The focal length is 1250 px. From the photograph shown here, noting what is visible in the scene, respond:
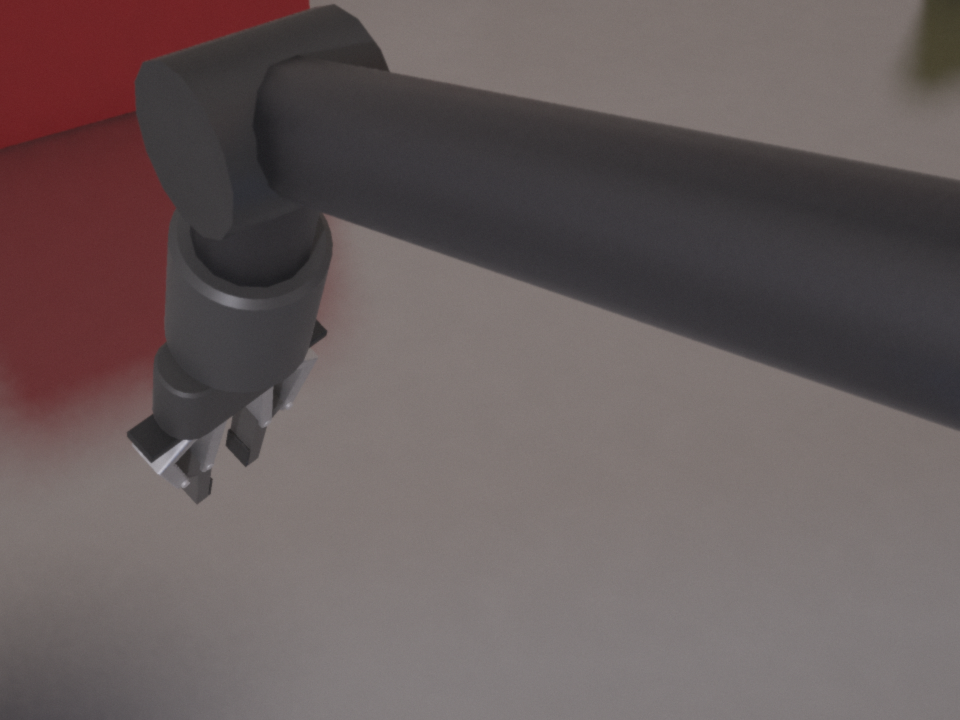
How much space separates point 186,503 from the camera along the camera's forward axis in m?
1.72

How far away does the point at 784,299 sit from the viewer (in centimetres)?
24.4

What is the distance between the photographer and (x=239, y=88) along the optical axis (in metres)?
0.38

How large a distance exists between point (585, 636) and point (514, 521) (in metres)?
0.21

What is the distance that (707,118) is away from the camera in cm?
255.5

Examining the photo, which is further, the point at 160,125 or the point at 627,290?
the point at 160,125

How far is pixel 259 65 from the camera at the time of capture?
38.7 centimetres

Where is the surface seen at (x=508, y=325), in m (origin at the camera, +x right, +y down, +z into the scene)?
(0.046, -0.056, 2.034)

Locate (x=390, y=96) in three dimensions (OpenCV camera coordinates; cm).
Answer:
(-2.5, -7.2, 34.3)

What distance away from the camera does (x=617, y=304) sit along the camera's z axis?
288mm

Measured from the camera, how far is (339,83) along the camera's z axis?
14.21 inches

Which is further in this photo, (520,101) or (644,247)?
(520,101)

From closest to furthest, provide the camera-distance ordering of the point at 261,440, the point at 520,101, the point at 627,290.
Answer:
1. the point at 627,290
2. the point at 520,101
3. the point at 261,440

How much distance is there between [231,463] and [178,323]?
4.323 ft

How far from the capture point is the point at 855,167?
0.815 ft

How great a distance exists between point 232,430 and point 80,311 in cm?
146.8

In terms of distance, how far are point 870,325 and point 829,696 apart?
4.573 ft

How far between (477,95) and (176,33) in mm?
2293

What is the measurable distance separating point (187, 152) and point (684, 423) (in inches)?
60.45

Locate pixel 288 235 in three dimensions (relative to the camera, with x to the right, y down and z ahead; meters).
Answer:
(-0.068, -0.044, 0.441)

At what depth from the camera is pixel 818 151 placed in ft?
8.10

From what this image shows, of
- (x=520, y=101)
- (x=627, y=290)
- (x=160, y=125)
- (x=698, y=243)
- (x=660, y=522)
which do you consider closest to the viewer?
(x=698, y=243)
